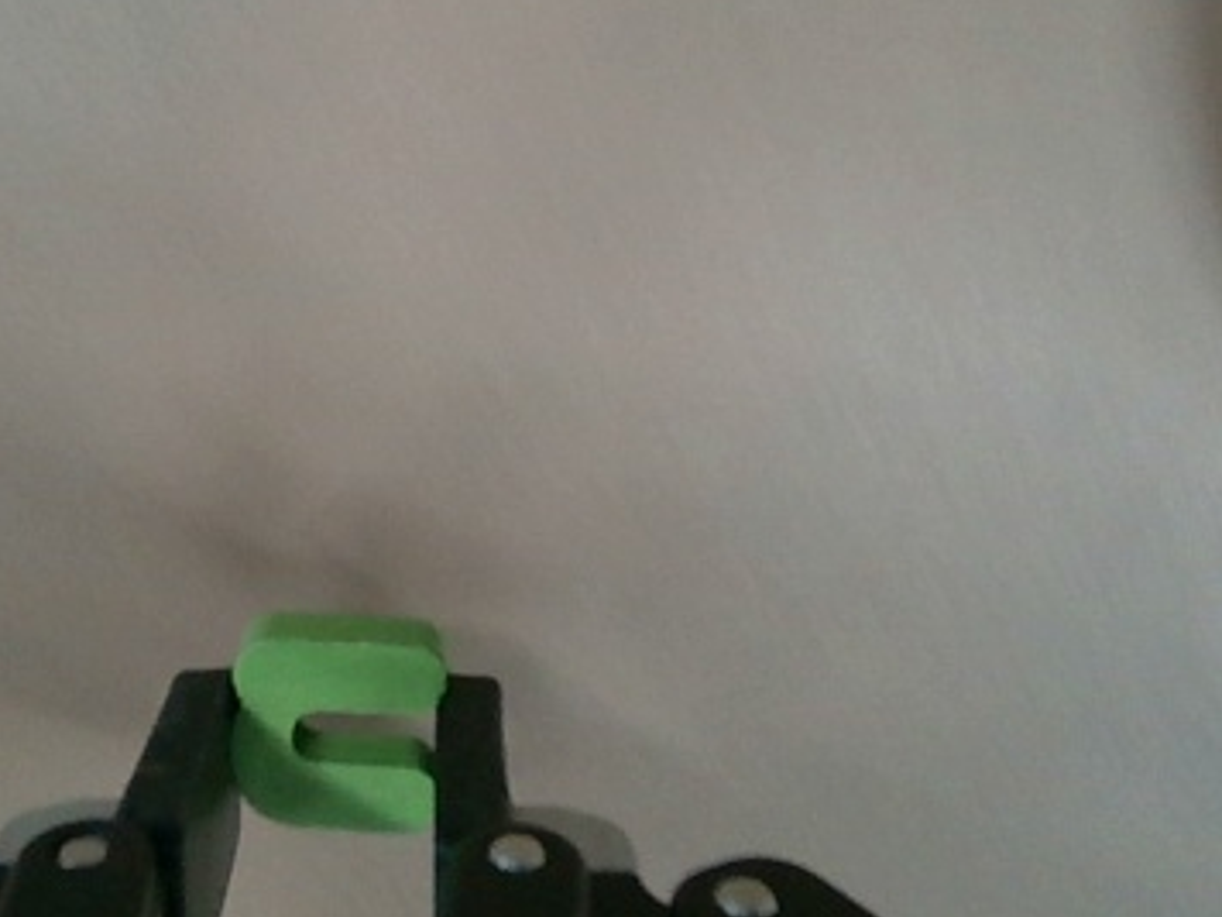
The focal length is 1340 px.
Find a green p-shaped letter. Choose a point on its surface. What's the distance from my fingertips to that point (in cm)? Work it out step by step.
Where the fingertips would meet: pixel (332, 803), depth ≈ 16.4 cm
Green p-shaped letter: pixel (303, 664), depth ≈ 14.9 cm
Ahead = object depth - fingertip depth = 14.9 - 16.4 = -1.5 cm
Right of the fingertips ≈ -0.2 cm
Down from the fingertips ≈ -2.1 cm
Distance = √(ahead² + right² + down²) = √((-1.5)² + (-0.2)² + (-2.1)²) = 2.6 cm
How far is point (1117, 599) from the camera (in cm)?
17.6
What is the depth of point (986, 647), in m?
0.177
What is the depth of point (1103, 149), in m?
0.171
